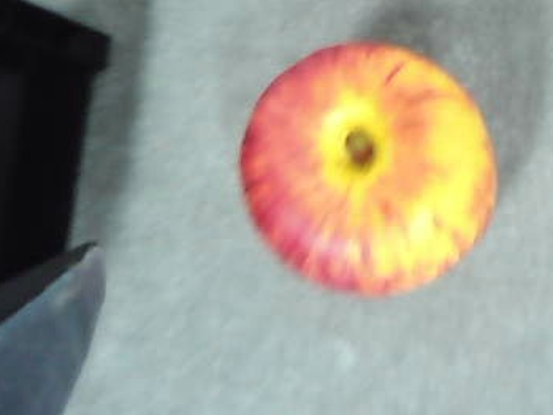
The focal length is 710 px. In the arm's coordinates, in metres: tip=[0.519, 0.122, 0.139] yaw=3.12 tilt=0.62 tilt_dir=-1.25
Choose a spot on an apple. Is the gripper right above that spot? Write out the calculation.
Apple: at (369, 168)
Where the gripper would land: (399, 265)
Offset right in the image ≈ -0.007 m
Offset up in the image ≈ 0.024 m
Image right, in the arm's axes = (cos(yaw), sin(yaw)) = (cos(3.12), sin(3.12)) = (-1.000, 0.022)
Image up, in the arm's axes = (-sin(yaw), cos(yaw)) = (-0.022, -1.000)
Move = offset right × image right + offset up × image up = -0.007 × (-1.000, 0.022) + 0.024 × (-0.022, -1.000) = (0.006, -0.024) m
New position = tip + move = (0.519, 0.122) + (0.006, -0.024) = (0.525, 0.098) m
Distance to move = √(0.006² + (-0.024)²) = 0.025 m
Lined up (within 0.02 m)? 0.025 ≥ 0.02, so no
